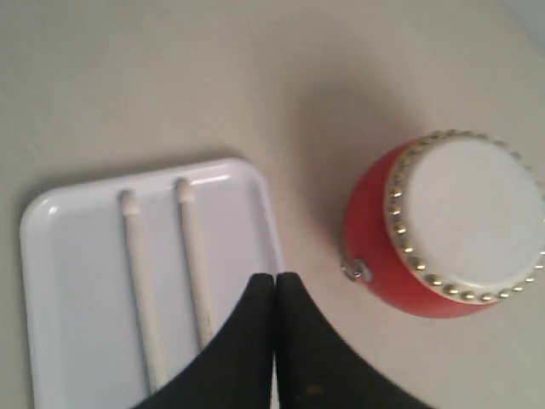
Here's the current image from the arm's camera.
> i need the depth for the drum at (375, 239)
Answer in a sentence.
The distance between the lens and the drum at (375, 239) is 0.293 meters.
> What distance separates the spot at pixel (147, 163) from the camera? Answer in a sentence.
The spot at pixel (147, 163) is at a depth of 0.361 meters.
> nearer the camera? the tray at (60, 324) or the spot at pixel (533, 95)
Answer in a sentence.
When the tray at (60, 324) and the spot at pixel (533, 95) are compared by distance to the camera, the closer is the tray at (60, 324).
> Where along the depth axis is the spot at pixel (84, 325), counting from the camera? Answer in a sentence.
From the lens, the spot at pixel (84, 325) is about 0.318 meters away.
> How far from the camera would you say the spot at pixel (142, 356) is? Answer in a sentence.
The depth of the spot at pixel (142, 356) is 0.320 meters.
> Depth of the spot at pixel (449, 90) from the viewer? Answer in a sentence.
The spot at pixel (449, 90) sits 0.434 meters from the camera.
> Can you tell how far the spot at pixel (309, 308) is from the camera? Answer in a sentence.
Along the camera's viewing axis, the spot at pixel (309, 308) is 0.094 meters out.
